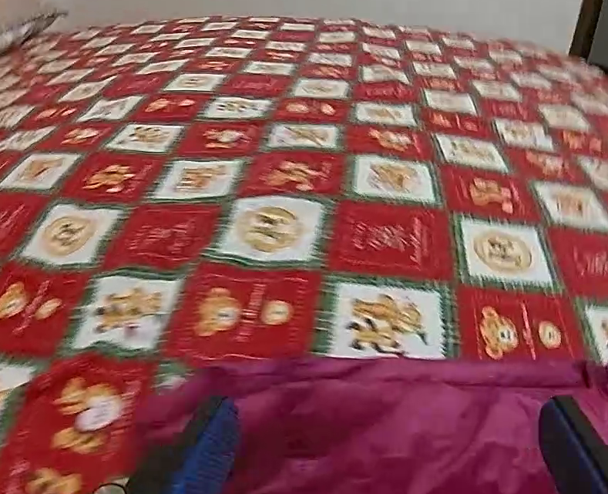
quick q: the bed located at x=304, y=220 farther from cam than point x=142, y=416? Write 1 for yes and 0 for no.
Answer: 1
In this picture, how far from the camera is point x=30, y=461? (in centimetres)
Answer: roughly 22.7 cm
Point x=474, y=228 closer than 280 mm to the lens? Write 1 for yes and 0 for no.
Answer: 0
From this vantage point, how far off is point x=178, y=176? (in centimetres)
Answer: roughly 46.8 cm
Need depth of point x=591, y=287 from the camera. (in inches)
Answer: roughly 13.5 in
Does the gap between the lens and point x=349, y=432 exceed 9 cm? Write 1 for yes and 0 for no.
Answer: 1
